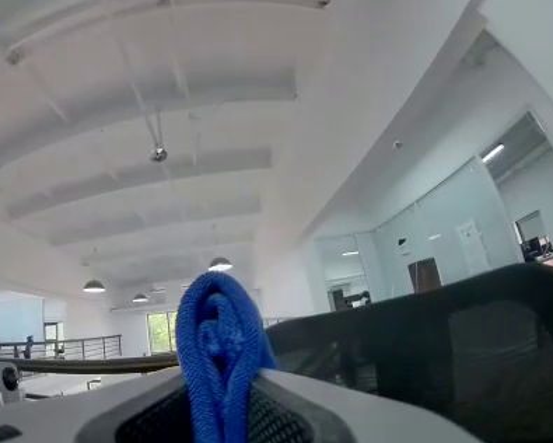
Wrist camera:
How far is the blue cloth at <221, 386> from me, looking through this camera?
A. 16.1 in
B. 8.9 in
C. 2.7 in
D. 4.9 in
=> C. 2.7 in
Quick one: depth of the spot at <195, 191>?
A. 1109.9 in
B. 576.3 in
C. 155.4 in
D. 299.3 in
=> C. 155.4 in
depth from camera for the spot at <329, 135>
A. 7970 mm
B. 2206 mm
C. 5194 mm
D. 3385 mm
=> B. 2206 mm
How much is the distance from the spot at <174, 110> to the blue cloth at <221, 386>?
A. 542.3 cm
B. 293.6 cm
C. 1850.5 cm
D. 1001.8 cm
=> B. 293.6 cm
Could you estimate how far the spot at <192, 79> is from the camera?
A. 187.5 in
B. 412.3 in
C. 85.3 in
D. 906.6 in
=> C. 85.3 in
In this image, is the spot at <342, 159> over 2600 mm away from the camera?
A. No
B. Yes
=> A. No
